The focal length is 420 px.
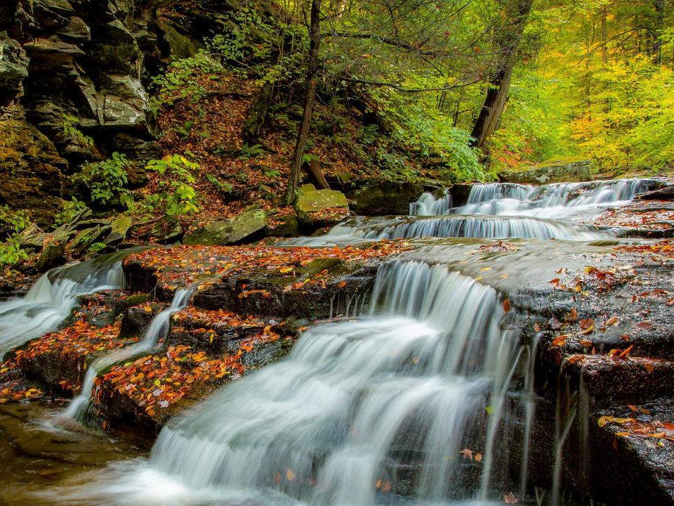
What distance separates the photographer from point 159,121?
43.5 feet

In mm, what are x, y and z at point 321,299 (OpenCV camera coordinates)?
(-180, 588, 5423)

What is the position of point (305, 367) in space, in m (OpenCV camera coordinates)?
(-0.33, 1.25, 4.67)

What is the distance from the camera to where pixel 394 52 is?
9.53m

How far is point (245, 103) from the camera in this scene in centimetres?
1481

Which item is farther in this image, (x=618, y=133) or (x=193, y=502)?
(x=618, y=133)

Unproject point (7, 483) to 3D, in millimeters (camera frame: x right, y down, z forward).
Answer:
(-2622, 1844, 3554)

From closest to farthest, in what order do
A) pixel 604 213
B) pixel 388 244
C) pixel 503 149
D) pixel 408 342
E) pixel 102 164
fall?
pixel 408 342, pixel 388 244, pixel 604 213, pixel 102 164, pixel 503 149

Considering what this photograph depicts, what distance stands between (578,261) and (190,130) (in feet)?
40.1

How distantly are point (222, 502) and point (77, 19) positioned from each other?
38.0ft

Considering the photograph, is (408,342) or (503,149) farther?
(503,149)

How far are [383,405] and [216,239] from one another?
687 centimetres

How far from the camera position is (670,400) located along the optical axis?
2.59 meters

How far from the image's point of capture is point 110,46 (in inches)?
448

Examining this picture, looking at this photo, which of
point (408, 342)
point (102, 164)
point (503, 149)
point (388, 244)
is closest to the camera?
point (408, 342)

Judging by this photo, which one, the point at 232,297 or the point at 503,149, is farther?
the point at 503,149

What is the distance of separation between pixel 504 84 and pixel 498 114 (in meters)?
0.99

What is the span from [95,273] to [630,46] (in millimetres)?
28595

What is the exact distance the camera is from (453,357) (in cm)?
395

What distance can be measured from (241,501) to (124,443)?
5.30ft

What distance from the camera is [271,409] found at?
4169 mm

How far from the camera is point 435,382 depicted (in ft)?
12.5

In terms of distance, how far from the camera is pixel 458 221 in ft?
28.3
